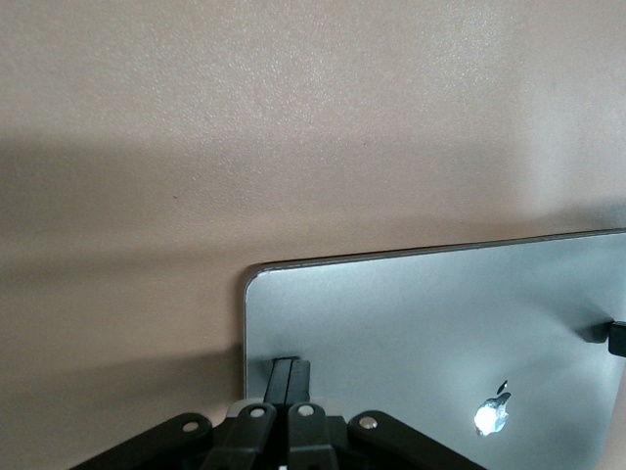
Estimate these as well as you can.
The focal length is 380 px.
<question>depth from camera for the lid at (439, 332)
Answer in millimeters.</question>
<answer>Approximately 203 millimeters.</answer>
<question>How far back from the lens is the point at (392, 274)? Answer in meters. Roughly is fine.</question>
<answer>It's roughly 0.18 meters from the lens.</answer>
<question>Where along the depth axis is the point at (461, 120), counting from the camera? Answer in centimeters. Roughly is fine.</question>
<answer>Approximately 18 centimeters.</answer>
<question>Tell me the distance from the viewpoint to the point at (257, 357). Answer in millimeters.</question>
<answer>It's roughly 160 millimeters from the lens.</answer>
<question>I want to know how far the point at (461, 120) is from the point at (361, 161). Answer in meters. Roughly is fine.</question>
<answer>Straight line: 0.06 meters.</answer>
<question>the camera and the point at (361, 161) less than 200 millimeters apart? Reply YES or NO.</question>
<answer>YES</answer>
